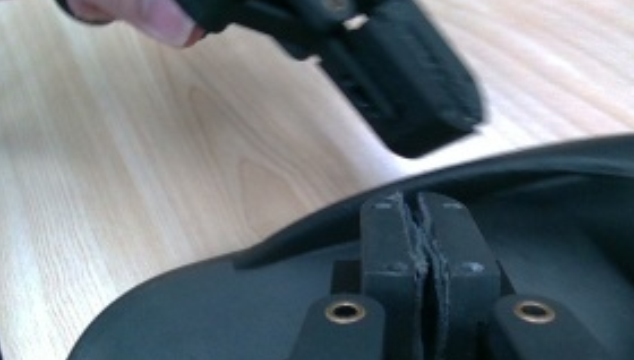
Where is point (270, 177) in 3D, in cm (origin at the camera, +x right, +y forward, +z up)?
(-1.9, 21.3, 0.1)

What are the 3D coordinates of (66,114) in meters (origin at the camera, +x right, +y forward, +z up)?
(-0.132, 0.280, 0.035)

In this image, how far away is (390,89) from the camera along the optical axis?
4.87 inches

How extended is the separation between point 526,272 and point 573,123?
2.60 inches

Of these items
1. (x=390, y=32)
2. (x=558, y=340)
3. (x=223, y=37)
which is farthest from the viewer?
(x=223, y=37)

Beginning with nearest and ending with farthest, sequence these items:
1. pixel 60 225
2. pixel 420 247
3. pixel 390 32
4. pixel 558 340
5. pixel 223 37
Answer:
pixel 558 340, pixel 420 247, pixel 390 32, pixel 60 225, pixel 223 37

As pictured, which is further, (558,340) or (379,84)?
(379,84)

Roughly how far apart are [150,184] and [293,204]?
0.074 metres

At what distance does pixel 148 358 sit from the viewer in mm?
174

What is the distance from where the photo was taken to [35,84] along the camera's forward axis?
0.303m

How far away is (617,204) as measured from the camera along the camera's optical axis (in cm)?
14.1

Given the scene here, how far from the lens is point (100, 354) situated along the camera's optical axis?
0.592 feet

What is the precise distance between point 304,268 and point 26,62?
0.800 feet

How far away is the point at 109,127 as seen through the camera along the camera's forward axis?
26.3cm

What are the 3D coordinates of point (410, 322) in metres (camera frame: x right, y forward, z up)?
(0.015, 0.077, -0.023)

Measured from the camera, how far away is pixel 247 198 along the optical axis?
211 mm

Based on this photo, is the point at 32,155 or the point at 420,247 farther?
the point at 32,155

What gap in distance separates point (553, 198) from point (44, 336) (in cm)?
20.7

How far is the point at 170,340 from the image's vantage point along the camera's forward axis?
175 millimetres

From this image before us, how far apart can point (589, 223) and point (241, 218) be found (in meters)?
0.132

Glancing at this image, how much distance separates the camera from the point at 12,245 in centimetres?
24.5

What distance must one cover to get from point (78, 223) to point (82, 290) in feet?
0.117

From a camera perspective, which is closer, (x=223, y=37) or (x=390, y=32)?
(x=390, y=32)
